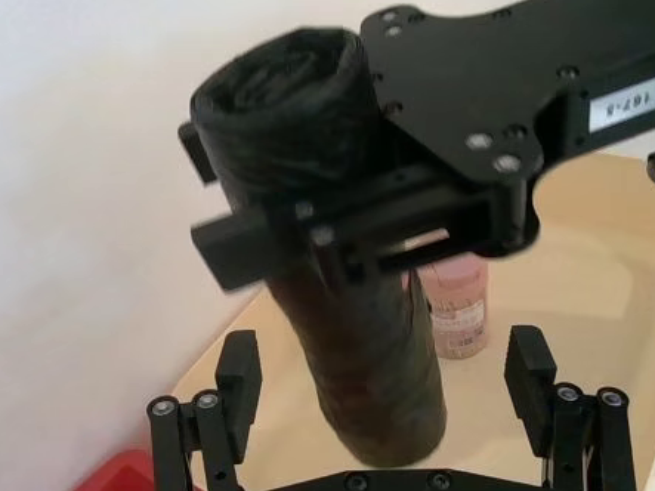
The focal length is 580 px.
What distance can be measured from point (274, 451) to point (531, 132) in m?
0.33

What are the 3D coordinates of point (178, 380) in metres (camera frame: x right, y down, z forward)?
(-0.091, 0.083, 0.356)

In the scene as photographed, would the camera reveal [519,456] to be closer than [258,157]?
No

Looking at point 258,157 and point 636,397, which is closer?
point 258,157

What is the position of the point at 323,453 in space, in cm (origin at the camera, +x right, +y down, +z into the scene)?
(-0.3, 14.0, 38.5)

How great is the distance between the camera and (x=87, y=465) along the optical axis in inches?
12.34

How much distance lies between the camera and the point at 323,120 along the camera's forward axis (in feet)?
0.39

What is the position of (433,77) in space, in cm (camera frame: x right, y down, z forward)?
(2.6, -4.0, 14.2)

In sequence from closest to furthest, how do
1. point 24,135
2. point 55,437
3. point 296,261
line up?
1. point 296,261
2. point 24,135
3. point 55,437

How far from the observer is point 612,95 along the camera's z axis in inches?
5.13

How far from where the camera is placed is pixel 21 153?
25.8 centimetres

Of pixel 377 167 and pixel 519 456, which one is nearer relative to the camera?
pixel 377 167

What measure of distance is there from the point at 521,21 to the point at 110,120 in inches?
8.00

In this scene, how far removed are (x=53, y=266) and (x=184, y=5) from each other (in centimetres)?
14.4

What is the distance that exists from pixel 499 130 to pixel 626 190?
0.38 m

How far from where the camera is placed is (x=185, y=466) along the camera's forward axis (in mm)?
136

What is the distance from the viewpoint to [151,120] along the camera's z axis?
304mm

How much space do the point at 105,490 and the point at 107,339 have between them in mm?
79

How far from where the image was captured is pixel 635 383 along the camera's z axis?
364mm

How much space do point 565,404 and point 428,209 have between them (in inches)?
2.60

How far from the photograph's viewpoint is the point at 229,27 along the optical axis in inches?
12.95

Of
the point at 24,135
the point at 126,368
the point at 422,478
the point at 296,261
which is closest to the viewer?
the point at 422,478

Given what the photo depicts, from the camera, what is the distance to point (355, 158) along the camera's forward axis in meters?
0.13
